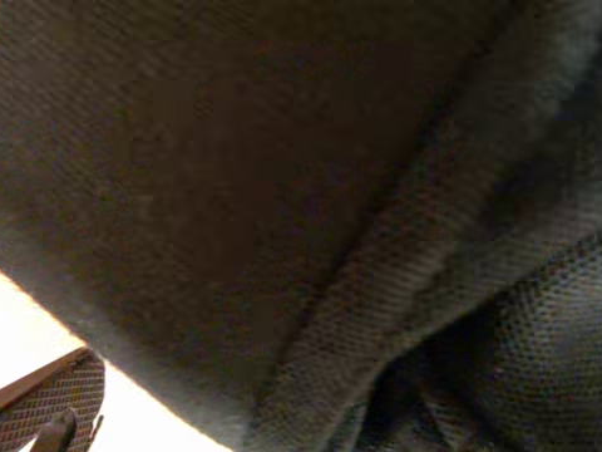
Determine whether the point at (207, 372) is located at a distance greater than 4 centimetres from the camera. Yes or no? Answer: Yes
Determine whether the point at (513, 207) is located at a distance greater than 20 centimetres from the camera. Yes or no? Answer: No
Determine whether the point at (415, 166) is located at a distance greater than 4.5 centimetres from the camera. Yes or no? Answer: Yes
Determine whether the point at (266, 187) is located at a distance greater than 3 centimetres from the camera. Yes or no? Answer: Yes
Determine whether the point at (63, 313) is located at a distance greater than 20 centimetres from the camera. Yes or no? Answer: No
Determine whether the point at (25, 158) is located at a distance greater than 15 centimetres from the camera. Yes or no? Answer: No
How far off is the point at (55, 142) from whoever took this picture? Answer in a sentence. Answer: The depth of the point at (55, 142) is 7.5 centimetres.
Please give distance of the point at (415, 166) from the point at (266, 187). Answer in a sentence. Answer: The direct distance between the point at (415, 166) and the point at (266, 187) works out to 2.5 centimetres.
